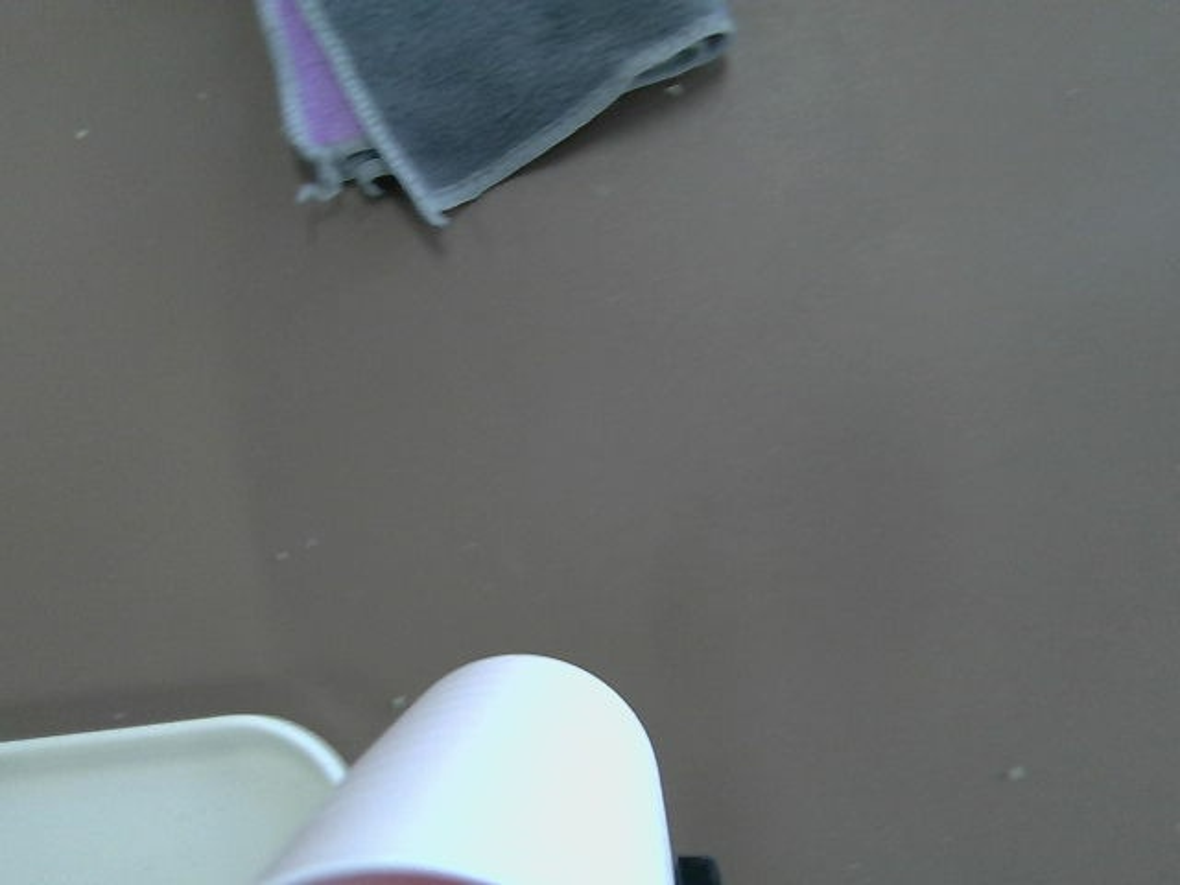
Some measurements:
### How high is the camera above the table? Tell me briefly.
The lens's height over the table is 23.9 centimetres.

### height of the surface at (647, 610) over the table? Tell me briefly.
Relative to the table, the height of the surface at (647, 610) is 0.0 centimetres.

